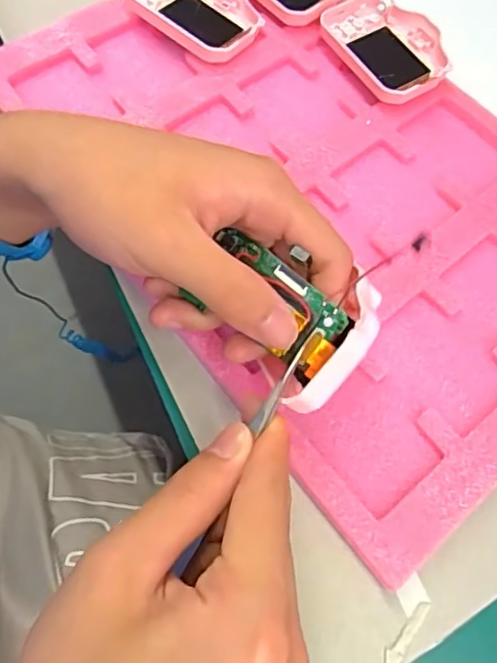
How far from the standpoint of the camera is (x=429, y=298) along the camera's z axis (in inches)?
11.87

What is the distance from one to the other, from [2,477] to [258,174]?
1.016ft

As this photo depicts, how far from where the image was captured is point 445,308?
11.78 inches

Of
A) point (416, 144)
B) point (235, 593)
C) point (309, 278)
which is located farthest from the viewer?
point (416, 144)

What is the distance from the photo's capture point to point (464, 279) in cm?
30.6

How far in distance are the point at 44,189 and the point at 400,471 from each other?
19.5cm

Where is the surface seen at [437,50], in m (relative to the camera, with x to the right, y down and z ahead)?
(0.122, -0.181, 0.356)

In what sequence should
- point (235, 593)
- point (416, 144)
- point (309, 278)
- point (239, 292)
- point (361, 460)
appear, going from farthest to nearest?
point (416, 144)
point (361, 460)
point (309, 278)
point (239, 292)
point (235, 593)

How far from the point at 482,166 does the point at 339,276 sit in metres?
0.154

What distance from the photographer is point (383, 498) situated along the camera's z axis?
0.272m

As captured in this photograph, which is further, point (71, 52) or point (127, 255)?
point (71, 52)

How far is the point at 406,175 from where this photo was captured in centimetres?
33.5

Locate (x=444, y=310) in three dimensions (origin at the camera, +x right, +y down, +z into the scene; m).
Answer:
(0.102, -0.011, 0.299)

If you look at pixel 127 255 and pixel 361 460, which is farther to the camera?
pixel 361 460

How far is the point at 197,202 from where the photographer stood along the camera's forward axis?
8.92 inches

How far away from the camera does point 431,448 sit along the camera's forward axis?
0.906ft

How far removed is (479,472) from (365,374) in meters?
0.067

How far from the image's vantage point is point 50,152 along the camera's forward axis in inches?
9.37

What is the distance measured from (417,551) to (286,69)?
0.936 ft

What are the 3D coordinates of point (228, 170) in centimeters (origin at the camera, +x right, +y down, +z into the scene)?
(-0.7, -6.3, 22.8)

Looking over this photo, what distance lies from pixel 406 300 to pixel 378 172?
0.085m

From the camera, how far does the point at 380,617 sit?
262 millimetres

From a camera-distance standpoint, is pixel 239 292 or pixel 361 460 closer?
pixel 239 292
